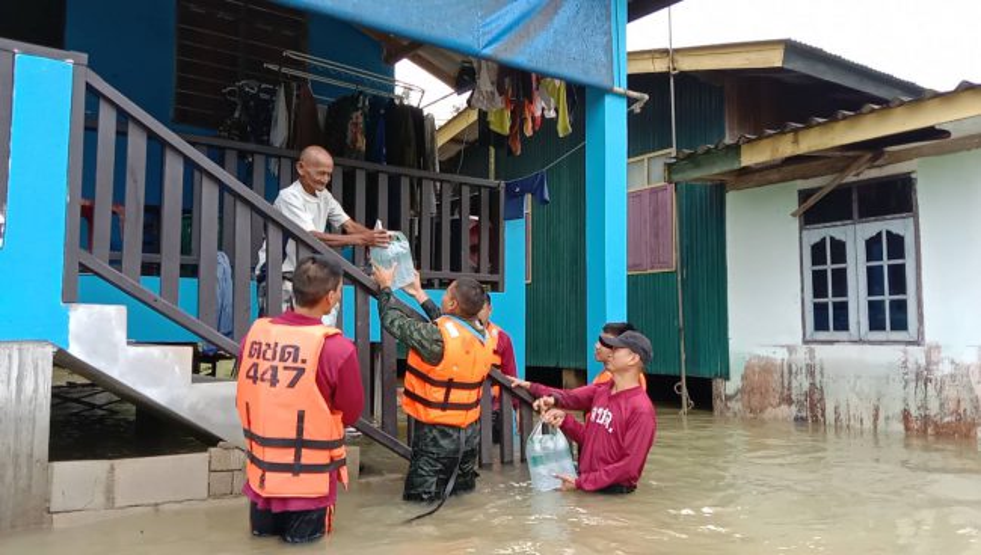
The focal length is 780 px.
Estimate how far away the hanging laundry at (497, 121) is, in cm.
770.3
